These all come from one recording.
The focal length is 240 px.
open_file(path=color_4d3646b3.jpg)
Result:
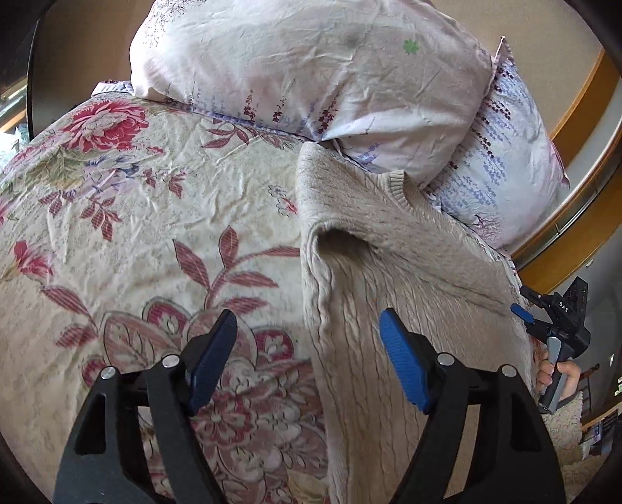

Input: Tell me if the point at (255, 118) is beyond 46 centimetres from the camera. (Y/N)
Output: N
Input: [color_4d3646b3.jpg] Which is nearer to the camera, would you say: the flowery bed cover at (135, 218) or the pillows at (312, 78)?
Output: the flowery bed cover
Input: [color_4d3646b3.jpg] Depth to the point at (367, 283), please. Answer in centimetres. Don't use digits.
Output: nineteen centimetres
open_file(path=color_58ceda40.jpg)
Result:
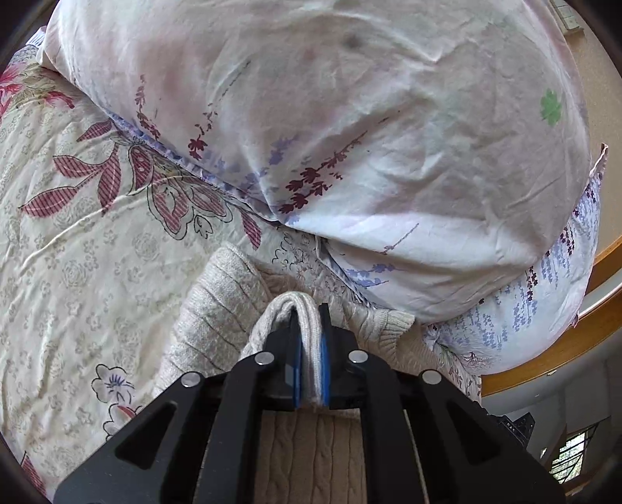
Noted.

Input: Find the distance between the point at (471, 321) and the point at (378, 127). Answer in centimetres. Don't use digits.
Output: thirty centimetres
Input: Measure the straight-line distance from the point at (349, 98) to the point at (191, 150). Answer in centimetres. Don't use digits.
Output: eight centimetres
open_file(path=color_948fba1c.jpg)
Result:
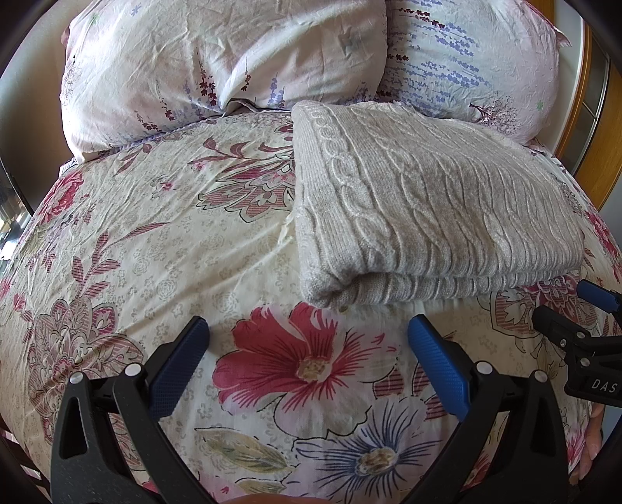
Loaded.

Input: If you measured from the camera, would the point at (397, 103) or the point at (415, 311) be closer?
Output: the point at (415, 311)
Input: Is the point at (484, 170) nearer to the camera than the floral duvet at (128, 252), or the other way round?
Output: the point at (484, 170)
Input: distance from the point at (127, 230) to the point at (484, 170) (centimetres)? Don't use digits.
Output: twenty-six centimetres
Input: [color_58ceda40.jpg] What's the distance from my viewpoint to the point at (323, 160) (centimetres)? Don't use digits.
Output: eleven centimetres
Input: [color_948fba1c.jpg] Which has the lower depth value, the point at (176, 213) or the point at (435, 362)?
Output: the point at (435, 362)
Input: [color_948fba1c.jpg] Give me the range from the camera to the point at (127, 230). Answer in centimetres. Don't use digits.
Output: fifteen centimetres
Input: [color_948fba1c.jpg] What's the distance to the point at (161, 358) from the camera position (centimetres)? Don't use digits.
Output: seven centimetres
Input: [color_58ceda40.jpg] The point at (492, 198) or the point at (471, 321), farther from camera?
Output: the point at (471, 321)
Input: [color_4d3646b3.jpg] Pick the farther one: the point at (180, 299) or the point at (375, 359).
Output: the point at (375, 359)
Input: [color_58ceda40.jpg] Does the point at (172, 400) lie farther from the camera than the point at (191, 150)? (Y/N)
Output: N
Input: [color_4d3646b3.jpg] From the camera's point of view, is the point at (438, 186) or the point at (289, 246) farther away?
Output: the point at (438, 186)
